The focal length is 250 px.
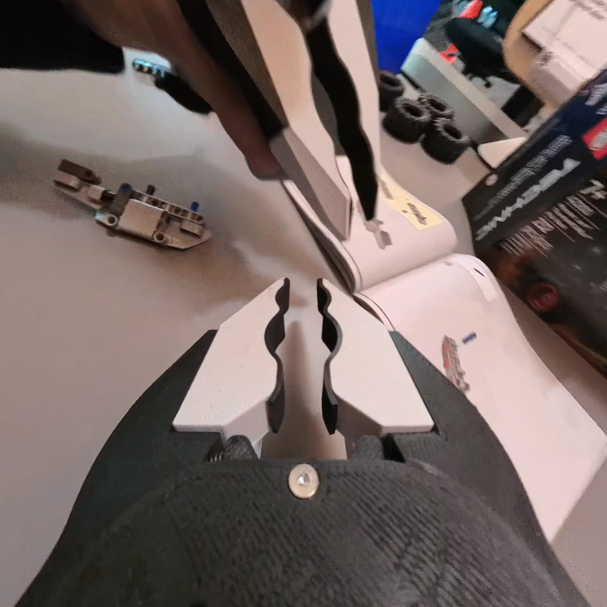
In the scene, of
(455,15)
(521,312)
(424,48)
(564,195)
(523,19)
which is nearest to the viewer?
(564,195)

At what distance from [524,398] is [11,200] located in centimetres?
39.1

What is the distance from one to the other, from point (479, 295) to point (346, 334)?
0.603 ft

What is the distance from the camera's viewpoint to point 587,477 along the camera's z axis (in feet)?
0.594

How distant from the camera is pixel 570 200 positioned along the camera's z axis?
19.1 cm

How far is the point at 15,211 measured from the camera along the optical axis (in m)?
0.165

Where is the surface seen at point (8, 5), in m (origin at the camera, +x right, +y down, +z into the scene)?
(-0.140, -0.141, 0.121)

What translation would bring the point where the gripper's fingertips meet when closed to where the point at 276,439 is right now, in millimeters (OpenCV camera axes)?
(-15, 92, -8)

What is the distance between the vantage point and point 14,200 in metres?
0.168

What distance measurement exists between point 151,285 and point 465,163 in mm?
405

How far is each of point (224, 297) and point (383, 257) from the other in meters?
0.127

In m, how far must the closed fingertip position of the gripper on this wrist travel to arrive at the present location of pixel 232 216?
0.098

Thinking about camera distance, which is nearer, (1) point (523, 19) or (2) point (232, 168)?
(2) point (232, 168)

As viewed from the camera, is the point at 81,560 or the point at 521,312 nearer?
the point at 81,560

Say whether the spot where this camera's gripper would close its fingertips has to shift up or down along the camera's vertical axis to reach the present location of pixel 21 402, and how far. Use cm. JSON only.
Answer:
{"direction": "down", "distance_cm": 6.3}

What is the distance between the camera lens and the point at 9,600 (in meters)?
0.098

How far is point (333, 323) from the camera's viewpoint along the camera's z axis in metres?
0.099

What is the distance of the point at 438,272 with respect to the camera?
0.716ft

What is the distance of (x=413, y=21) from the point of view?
33.3cm

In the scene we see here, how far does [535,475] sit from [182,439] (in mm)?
232

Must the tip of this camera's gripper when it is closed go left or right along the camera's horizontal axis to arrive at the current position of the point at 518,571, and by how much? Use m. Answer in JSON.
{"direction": "right", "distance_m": 0.033}

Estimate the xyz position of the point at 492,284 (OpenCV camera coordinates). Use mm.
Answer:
(166, -17, 224)

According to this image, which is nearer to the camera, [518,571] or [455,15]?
[518,571]

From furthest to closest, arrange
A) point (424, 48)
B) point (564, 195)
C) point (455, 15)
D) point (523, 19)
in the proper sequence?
1. point (455, 15)
2. point (424, 48)
3. point (523, 19)
4. point (564, 195)

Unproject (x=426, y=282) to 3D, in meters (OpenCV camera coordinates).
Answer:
(0.101, -0.017, 0.210)

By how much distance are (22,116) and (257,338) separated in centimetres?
27.8

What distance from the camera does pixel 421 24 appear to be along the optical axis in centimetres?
34.0
